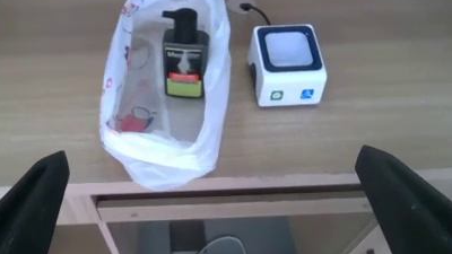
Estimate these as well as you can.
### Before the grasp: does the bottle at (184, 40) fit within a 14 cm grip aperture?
yes

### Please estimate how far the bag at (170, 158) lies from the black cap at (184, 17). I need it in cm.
18.8 cm

